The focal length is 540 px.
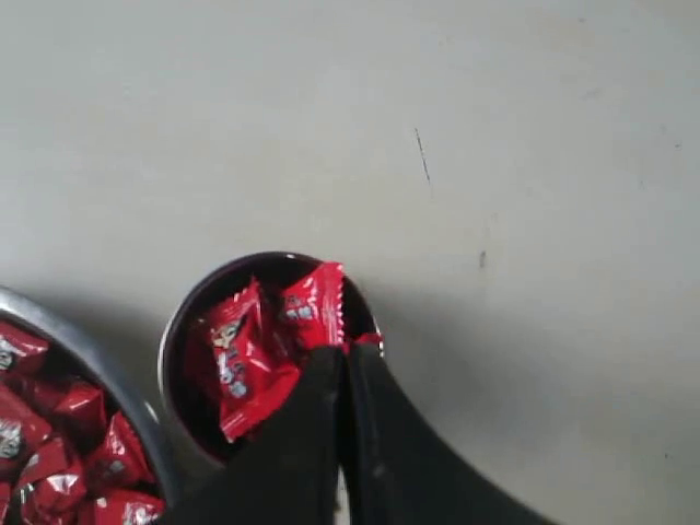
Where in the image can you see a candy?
(366, 340)

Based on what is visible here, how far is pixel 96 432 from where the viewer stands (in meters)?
0.210

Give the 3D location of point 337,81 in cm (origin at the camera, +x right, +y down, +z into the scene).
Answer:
(-0.5, -7.7, 26.4)

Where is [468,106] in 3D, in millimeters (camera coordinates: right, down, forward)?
(59, -66, 268)

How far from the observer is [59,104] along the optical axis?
249mm

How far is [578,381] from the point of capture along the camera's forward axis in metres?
0.244

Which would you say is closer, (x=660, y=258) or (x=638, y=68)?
(x=660, y=258)

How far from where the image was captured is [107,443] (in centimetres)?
20.5

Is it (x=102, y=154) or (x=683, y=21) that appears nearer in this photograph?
(x=102, y=154)

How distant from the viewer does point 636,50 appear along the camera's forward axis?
0.929ft

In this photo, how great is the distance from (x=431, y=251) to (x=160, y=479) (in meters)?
0.144

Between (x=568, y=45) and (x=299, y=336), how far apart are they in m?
0.216

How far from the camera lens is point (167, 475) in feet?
0.614

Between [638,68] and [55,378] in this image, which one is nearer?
[55,378]

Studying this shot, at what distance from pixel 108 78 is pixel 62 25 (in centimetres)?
3.5

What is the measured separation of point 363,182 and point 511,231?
74mm

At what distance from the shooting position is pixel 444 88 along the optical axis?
26.9cm

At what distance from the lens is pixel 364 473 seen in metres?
0.072
